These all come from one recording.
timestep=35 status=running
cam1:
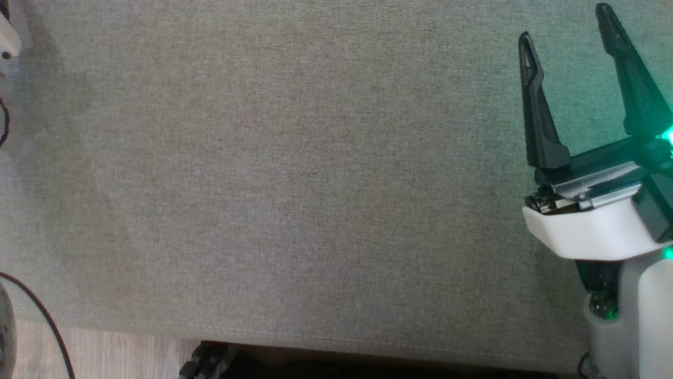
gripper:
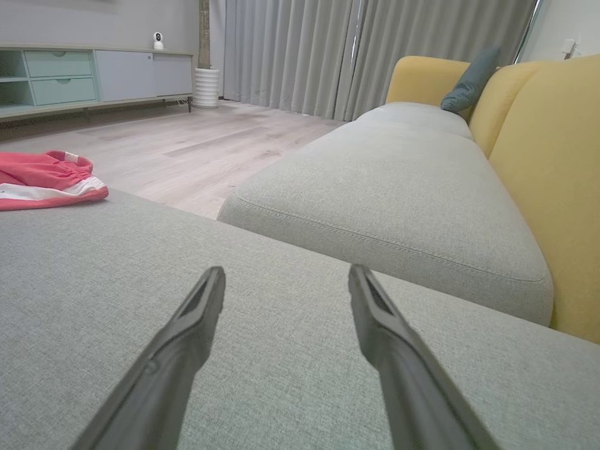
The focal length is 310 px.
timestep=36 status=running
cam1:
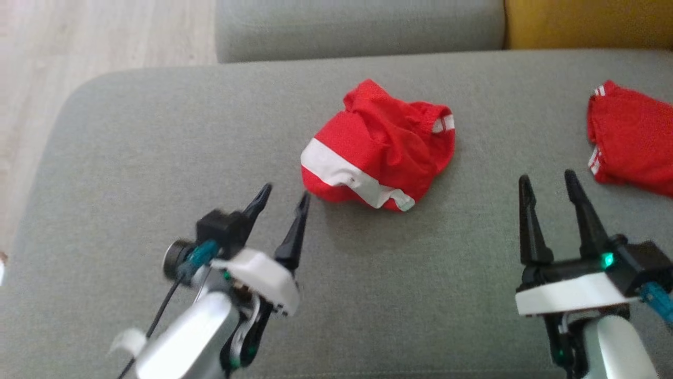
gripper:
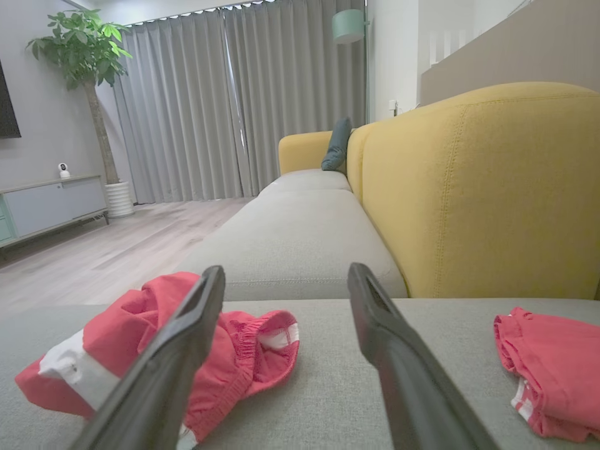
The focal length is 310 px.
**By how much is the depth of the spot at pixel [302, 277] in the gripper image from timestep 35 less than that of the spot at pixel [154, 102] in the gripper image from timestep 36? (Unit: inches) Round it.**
136

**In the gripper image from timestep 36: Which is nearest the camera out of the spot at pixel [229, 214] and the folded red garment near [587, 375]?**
folded red garment near [587, 375]

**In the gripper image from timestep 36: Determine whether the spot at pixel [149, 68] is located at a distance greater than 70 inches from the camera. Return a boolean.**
true

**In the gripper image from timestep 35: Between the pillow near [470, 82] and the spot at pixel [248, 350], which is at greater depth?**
pillow near [470, 82]

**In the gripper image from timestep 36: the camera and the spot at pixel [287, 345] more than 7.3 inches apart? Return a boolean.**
true

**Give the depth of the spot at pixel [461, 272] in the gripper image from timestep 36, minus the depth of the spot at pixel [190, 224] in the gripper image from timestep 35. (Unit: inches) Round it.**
7

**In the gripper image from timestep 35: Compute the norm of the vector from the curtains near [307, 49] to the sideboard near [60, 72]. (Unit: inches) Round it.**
97

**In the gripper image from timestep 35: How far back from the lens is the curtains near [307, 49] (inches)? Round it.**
137

